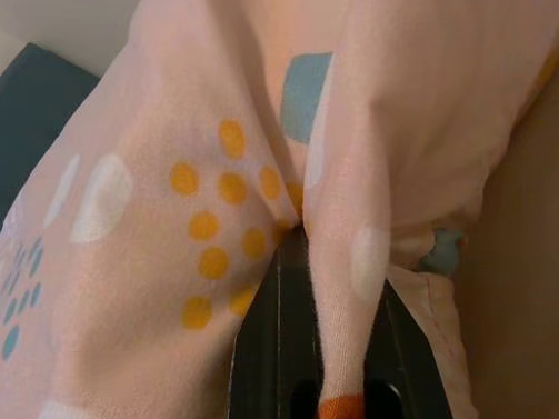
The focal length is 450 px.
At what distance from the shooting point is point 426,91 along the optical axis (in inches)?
3.45

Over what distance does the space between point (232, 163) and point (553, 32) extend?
3.95 inches

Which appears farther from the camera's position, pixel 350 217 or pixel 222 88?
pixel 222 88

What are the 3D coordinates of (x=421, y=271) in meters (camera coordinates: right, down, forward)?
(0.037, 0.016, 0.118)

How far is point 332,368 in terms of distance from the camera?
6.7 cm

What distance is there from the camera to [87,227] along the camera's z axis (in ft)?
0.299

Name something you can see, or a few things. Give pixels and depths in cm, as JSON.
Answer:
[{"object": "fabric", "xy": [338, 259], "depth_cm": 7.1}]

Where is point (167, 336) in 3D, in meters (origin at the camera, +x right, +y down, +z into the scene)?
(-0.020, 0.023, 0.082)

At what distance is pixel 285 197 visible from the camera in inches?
3.81

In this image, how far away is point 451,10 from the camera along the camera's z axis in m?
0.091

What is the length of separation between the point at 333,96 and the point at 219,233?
3.5cm

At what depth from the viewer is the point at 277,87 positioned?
0.105 m

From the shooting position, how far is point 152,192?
0.094 metres

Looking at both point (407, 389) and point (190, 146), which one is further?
point (190, 146)

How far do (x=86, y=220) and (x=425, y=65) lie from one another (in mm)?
75

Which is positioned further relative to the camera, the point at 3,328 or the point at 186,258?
the point at 3,328

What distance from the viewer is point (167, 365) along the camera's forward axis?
7.9 centimetres
